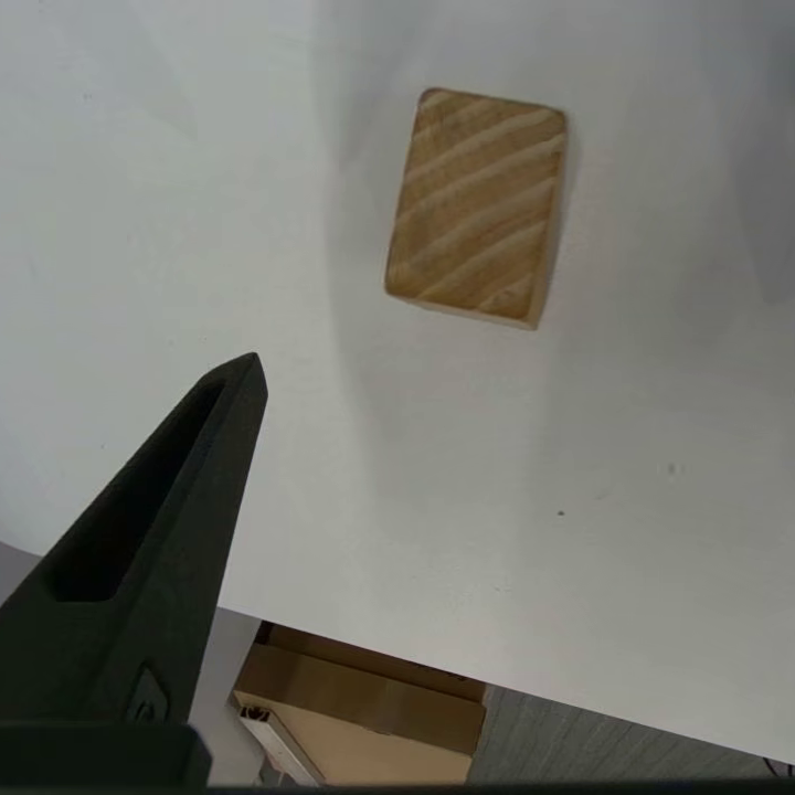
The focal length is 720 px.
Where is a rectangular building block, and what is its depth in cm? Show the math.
Location: (477, 209)
Opposite edges: (459, 313), (501, 99)
Size in the image = sqrt((501 - 459)^2 + (313 - 99)^2) = 218 px
True size: about 3.6 cm
Distance = focal length * true size / size in the image = 720 * 3.6 / 218 = 11.9 cm
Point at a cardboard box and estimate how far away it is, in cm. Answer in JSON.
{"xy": [359, 706], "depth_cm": 86.0}
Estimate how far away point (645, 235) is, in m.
0.129
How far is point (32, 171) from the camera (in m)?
0.155
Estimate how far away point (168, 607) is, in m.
0.079
